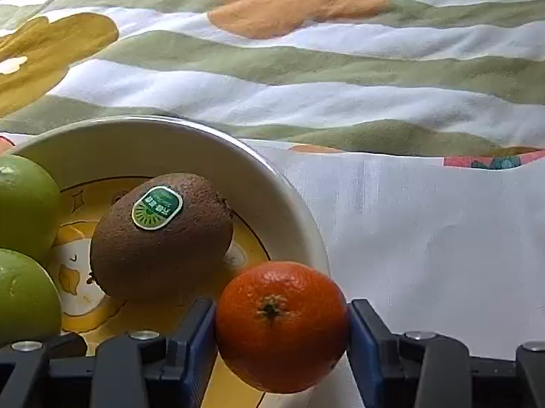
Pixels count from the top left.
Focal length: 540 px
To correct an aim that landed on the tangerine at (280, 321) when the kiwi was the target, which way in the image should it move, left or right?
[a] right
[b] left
[b]
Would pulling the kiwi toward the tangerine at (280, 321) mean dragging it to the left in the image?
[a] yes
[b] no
[b]
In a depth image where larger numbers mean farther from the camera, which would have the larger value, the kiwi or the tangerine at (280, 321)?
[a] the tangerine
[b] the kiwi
[b]
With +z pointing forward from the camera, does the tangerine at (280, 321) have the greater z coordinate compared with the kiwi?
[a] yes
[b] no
[b]
